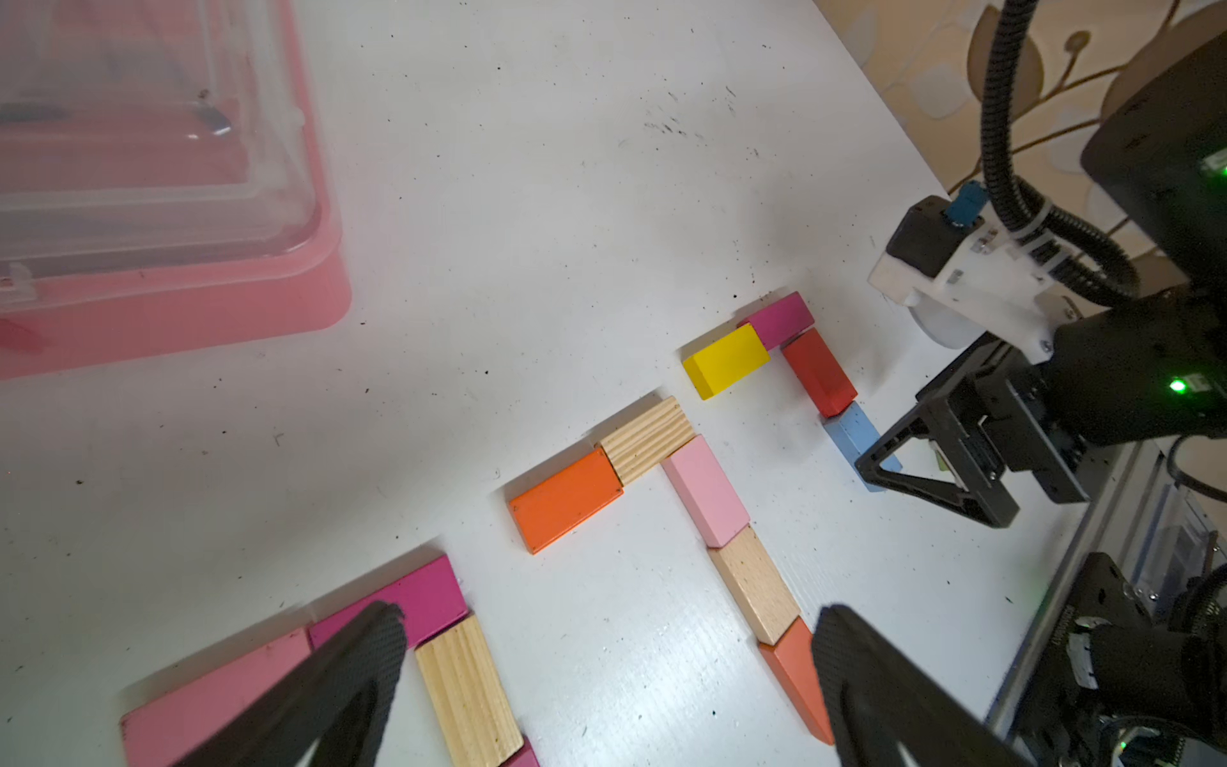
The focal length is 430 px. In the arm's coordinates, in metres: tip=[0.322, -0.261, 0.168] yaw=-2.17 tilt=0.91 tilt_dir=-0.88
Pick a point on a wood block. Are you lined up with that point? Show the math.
Wood block: at (479, 725)
Spot straight below the gripper: (515, 594)
Offset right in the picture ≈ -0.014 m
Offset up in the picture ≈ -0.049 m
Picture right, in the arm's axes = (cos(yaw), sin(yaw)) = (cos(-2.17), sin(-2.17)) = (-0.564, -0.826)
Picture up, in the arm's axes = (-sin(yaw), cos(yaw)) = (0.826, -0.564)
Move = offset right × picture right + offset up × picture up = -0.014 × (-0.564, -0.826) + (-0.049) × (0.826, -0.564) = (-0.033, 0.039) m
Goal = tip + move = (0.322, -0.261) + (-0.033, 0.039) = (0.289, -0.222) m
Distance to move = √((-0.033)² + 0.039²) = 0.051 m
Lined up (within 0.02 m)? 0.051 ≥ 0.02, so no
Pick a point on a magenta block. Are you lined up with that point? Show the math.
Magenta block: at (428, 595)
Spot straight below the gripper: (515, 594)
Offset right in the picture ≈ -0.043 m
Offset up in the picture ≈ 0.001 m
Picture right, in the arm's axes = (cos(yaw), sin(yaw)) = (cos(-2.17), sin(-2.17)) = (-0.564, -0.826)
Picture up, in the arm's axes = (-sin(yaw), cos(yaw)) = (0.826, -0.564)
Move = offset right × picture right + offset up × picture up = -0.043 × (-0.564, -0.826) + 0.001 × (0.826, -0.564) = (0.025, 0.035) m
Goal = tip + move = (0.322, -0.261) + (0.025, 0.035) = (0.347, -0.226) m
Distance to move = √(0.025² + 0.035²) = 0.043 m
Lined up (within 0.02 m)? 0.043 ≥ 0.02, so no
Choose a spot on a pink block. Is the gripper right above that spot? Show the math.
Pink block: at (692, 467)
Spot straight below the gripper: (515, 594)
Offset right in the picture ≈ 0.100 m
Offset up in the picture ≈ 0.067 m
Picture right, in the arm's axes = (cos(yaw), sin(yaw)) = (cos(-2.17), sin(-2.17)) = (-0.564, -0.826)
Picture up, in the arm's axes = (-sin(yaw), cos(yaw)) = (0.826, -0.564)
Move = offset right × picture right + offset up × picture up = 0.100 × (-0.564, -0.826) + 0.067 × (0.826, -0.564) = (-0.001, -0.120) m
Goal = tip + move = (0.322, -0.261) + (-0.001, -0.120) = (0.321, -0.381) m
Distance to move = √((-0.001)² + (-0.120)²) = 0.120 m
Lined up (within 0.02 m)? 0.120 ≥ 0.02, so no
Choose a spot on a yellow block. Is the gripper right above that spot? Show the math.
Yellow block: at (722, 363)
Spot straight below the gripper: (515, 594)
Offset right in the picture ≈ 0.126 m
Offset up in the picture ≈ 0.136 m
Picture right, in the arm's axes = (cos(yaw), sin(yaw)) = (cos(-2.17), sin(-2.17)) = (-0.564, -0.826)
Picture up, in the arm's axes = (-sin(yaw), cos(yaw)) = (0.826, -0.564)
Move = offset right × picture right + offset up × picture up = 0.126 × (-0.564, -0.826) + 0.136 × (0.826, -0.564) = (0.041, -0.181) m
Goal = tip + move = (0.322, -0.261) + (0.041, -0.181) = (0.363, -0.442) m
Distance to move = √(0.041² + (-0.181)²) = 0.186 m
Lined up (within 0.02 m)? 0.186 ≥ 0.02, so no
